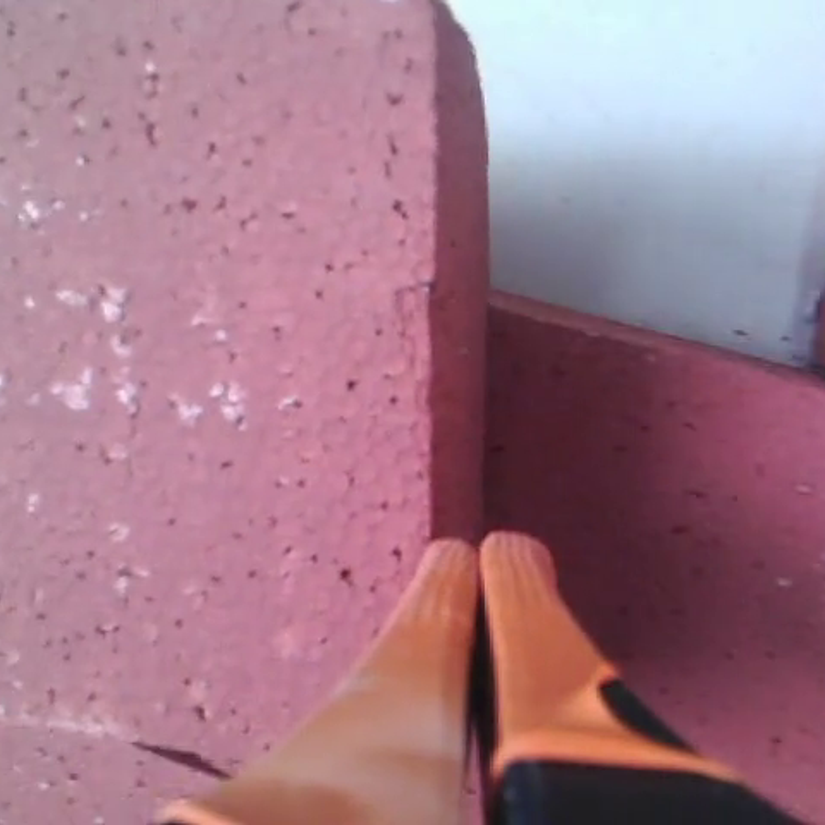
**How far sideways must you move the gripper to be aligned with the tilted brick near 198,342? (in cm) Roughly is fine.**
4 centimetres left

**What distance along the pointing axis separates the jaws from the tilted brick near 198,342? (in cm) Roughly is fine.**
2 centimetres

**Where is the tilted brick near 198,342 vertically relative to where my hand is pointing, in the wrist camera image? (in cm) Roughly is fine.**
3 centimetres up

